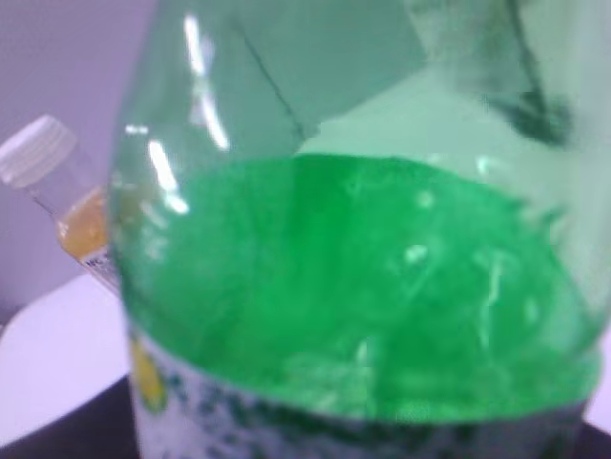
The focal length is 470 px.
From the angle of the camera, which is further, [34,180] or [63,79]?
[63,79]

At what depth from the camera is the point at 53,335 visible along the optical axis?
0.39m

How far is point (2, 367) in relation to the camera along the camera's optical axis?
382mm

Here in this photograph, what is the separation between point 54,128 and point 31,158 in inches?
0.75

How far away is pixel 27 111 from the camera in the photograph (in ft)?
1.43

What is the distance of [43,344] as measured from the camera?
0.39 m

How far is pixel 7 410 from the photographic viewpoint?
33.5cm

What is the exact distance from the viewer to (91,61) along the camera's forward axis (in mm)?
423

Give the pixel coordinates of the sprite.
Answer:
(354,288)

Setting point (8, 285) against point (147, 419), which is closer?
point (147, 419)

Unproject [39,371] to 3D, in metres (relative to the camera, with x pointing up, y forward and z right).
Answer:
(-0.117, 0.358, -0.203)

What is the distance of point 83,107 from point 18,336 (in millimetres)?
213

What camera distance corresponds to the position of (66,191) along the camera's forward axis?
0.791 ft

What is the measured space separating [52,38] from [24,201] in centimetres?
16.9

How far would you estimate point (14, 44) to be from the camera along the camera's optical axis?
0.41 meters

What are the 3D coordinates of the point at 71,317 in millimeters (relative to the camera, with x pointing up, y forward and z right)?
(-87, 403, -202)

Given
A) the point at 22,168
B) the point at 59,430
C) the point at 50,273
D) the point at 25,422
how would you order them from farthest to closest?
the point at 50,273, the point at 25,422, the point at 22,168, the point at 59,430

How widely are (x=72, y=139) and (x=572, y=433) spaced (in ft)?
0.82
